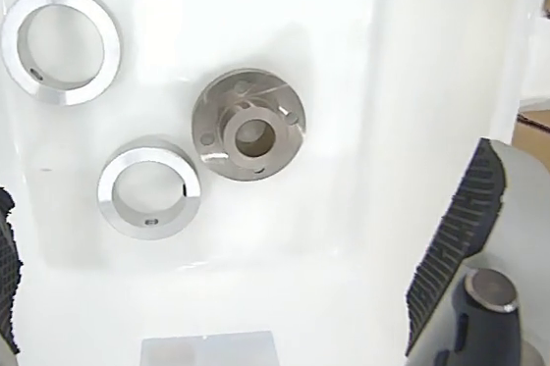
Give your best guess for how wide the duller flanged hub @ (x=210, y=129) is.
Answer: roughly 2.2 in
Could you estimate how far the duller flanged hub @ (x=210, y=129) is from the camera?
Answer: roughly 8.8 in
